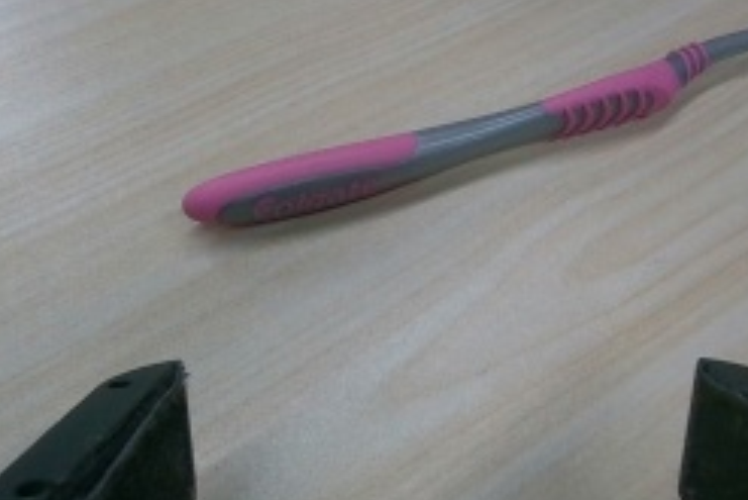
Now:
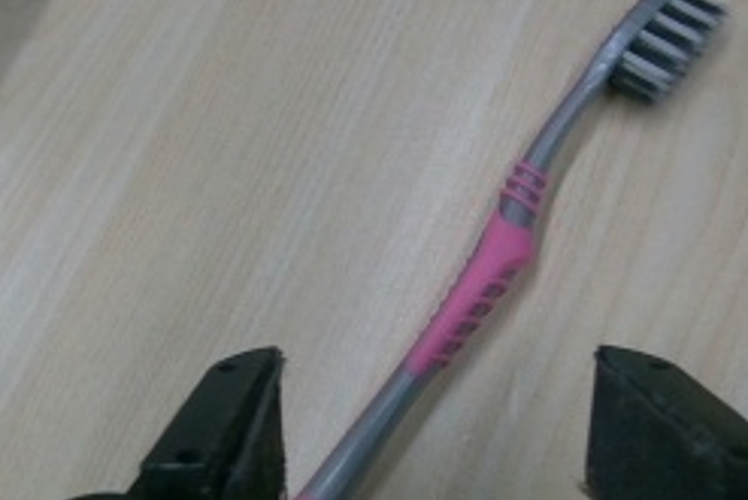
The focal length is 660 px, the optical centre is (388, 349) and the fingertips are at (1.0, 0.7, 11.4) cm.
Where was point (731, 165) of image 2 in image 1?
out of view
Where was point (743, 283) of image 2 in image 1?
out of view
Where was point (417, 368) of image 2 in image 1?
[550, 110]
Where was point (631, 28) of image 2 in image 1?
out of view
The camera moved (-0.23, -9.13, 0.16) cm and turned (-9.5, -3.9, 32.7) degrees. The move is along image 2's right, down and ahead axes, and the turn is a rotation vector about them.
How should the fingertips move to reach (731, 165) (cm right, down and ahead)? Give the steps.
In image 1: out of view, so can't triangulate
Estimated depth ≈ 13.8 cm
Right of the camera = (x − centre x) × depth ÷ focal length = (731 − 388) × 13.8 ÷ 660 = 7.2 cm
Down from the camera = (y − centre y) × depth ÷ focal length = (165 − 349) × 13.8 ÷ 660 = -3.8 cm
From the fingertips = (right, down, depth) − fingertips = (7.2, -3.8, 13.8) − (1.0, 0.7, 11.4) = (6.2, -4.5, 2.4) cm
Is that point where the fingertips would close? no
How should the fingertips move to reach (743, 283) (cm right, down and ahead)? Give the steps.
In image 1: out of view, so can't triangulate
Estimated depth ≈ 13.1 cm
Right of the camera = (x − centre x) × depth ÷ focal length = (743 − 388) × 13.1 ÷ 660 = 7.0 cm
Down from the camera = (y − centre y) × depth ÷ focal length = (283 − 349) × 13.1 ÷ 660 = -1.3 cm
From the fingertips = (right, down, depth) − fingertips = (7.0, -1.3, 13.1) − (1.0, 0.7, 11.4) = (6.0, -2.0, 1.7) cm
Is that point where the fingertips would close? no
